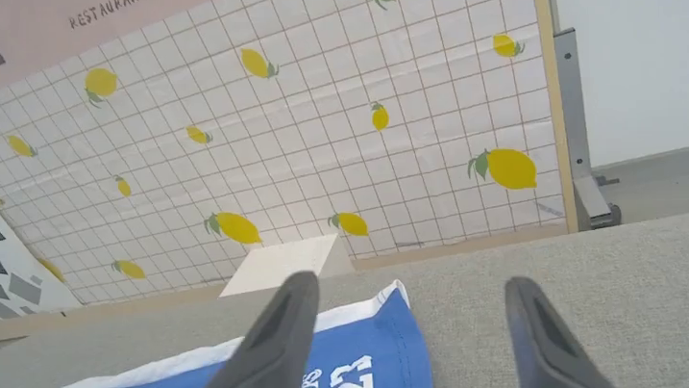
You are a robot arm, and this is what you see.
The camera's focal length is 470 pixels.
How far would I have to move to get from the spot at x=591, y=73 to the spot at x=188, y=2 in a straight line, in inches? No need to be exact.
29 inches
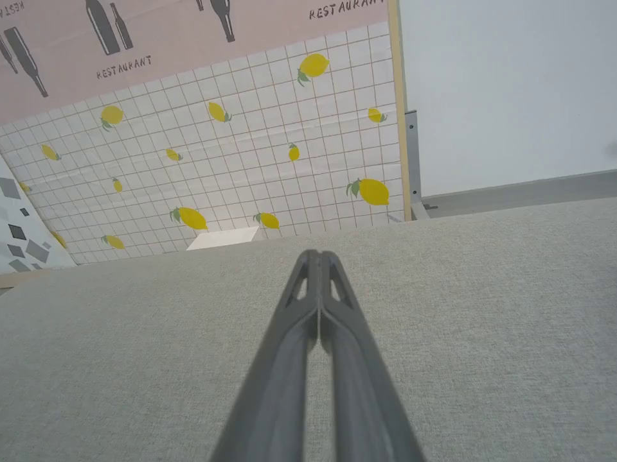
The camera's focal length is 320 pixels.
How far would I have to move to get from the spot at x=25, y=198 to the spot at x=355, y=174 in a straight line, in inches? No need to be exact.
45 inches
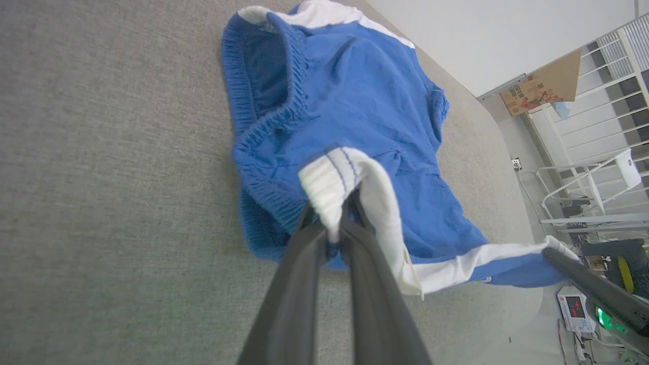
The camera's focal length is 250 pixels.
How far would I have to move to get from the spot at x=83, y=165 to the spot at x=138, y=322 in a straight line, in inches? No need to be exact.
3 inches
